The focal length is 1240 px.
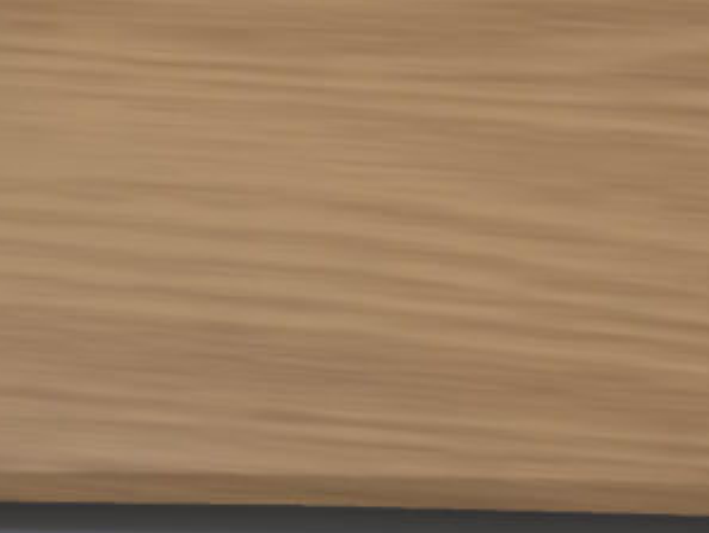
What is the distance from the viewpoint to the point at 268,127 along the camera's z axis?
183 millimetres

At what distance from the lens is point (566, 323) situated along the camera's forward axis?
0.179 m

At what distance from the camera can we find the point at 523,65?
17.5 cm

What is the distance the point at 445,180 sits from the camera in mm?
179

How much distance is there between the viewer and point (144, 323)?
0.626 feet

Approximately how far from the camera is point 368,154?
0.181 metres
